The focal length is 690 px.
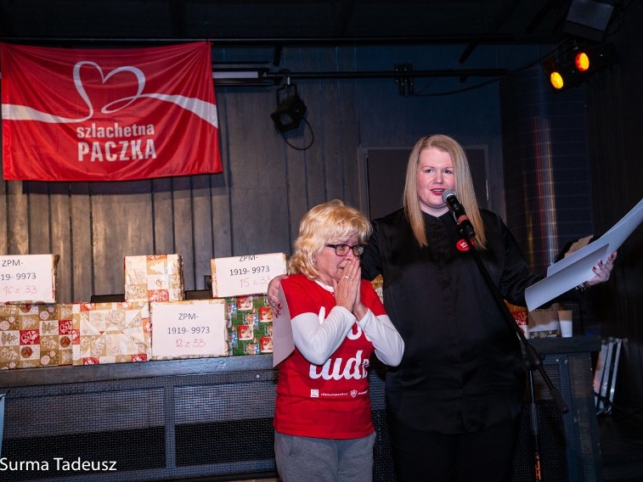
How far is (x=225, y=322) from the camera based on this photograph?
2.95m

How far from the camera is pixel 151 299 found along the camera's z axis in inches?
117

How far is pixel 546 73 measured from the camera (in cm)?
575

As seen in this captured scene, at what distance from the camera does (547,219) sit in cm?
609

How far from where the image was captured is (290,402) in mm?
1958

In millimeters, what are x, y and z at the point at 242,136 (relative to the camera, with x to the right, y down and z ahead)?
(-752, -999, 6576)

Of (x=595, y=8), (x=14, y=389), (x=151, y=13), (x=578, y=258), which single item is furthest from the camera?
(x=151, y=13)

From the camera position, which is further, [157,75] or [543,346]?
[157,75]

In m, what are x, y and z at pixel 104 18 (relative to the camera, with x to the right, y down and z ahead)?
(-1.88, -1.93, 6.01)

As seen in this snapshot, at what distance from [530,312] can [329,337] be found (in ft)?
5.24

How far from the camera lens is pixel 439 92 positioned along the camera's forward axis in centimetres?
677

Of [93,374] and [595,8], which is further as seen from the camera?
[595,8]

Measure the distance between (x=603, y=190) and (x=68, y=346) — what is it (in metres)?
4.86

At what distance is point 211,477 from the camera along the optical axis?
2.84m

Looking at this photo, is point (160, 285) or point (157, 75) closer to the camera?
point (160, 285)

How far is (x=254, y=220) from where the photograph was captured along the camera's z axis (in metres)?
6.50

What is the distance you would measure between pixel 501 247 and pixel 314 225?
0.57 metres

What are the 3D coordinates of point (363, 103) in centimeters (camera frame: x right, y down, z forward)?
(41, -134, 671)

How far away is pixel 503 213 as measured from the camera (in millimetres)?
6694

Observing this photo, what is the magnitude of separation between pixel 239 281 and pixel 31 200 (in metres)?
4.00

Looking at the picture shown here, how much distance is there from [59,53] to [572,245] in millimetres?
4197

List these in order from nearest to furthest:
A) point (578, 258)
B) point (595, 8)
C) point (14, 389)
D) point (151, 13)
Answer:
point (578, 258) < point (14, 389) < point (595, 8) < point (151, 13)

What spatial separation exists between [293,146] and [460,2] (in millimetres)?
1988
